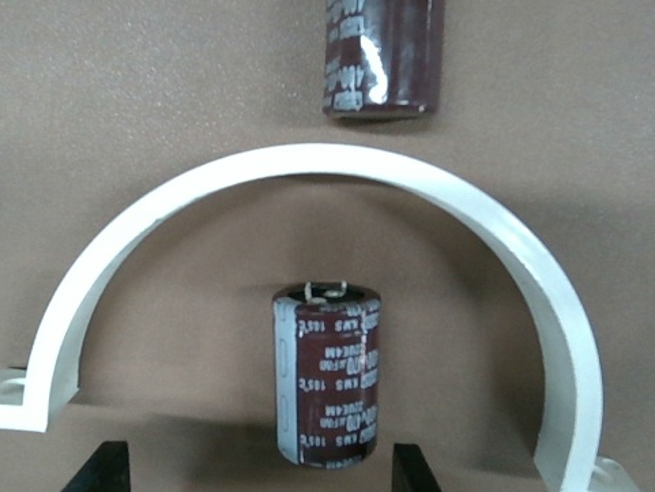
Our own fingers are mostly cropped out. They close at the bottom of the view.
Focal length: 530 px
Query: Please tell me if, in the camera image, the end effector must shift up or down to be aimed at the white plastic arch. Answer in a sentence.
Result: Shift up, then it points at the white plastic arch.
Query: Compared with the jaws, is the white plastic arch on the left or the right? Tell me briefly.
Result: Easy: right.
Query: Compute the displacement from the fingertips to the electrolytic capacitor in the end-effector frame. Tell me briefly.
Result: 0.020m right, 0.039m up and 0.022m back to get there.
